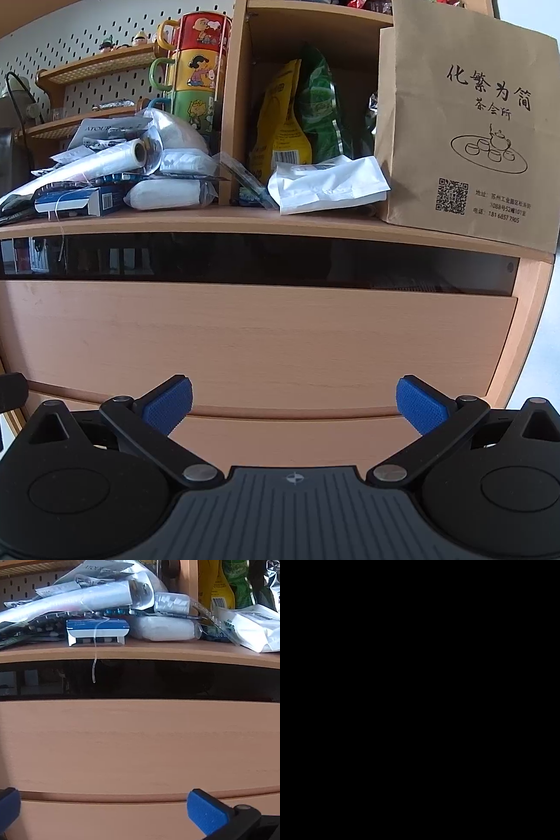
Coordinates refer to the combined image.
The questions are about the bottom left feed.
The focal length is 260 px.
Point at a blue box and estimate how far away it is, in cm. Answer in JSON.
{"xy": [98, 631], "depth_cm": 24.7}
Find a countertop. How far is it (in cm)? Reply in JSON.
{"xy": [147, 650], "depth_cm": 26.8}
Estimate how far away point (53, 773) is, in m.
0.380
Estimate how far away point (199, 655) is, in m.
0.267
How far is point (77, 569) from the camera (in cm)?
28.7
